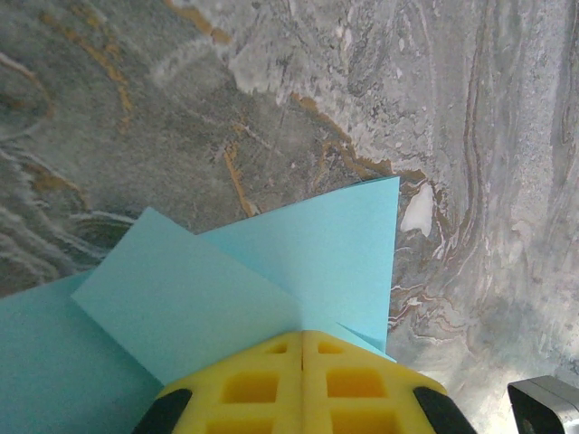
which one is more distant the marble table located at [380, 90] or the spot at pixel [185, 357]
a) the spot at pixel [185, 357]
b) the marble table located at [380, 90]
b
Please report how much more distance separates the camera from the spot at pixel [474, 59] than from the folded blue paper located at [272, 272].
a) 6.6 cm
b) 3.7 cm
b
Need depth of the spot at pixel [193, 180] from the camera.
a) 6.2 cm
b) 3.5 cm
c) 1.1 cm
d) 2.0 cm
a
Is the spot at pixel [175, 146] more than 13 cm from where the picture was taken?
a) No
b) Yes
a
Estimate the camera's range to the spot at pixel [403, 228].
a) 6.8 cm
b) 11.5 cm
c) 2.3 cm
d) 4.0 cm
b
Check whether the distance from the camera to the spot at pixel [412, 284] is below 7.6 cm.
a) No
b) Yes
a
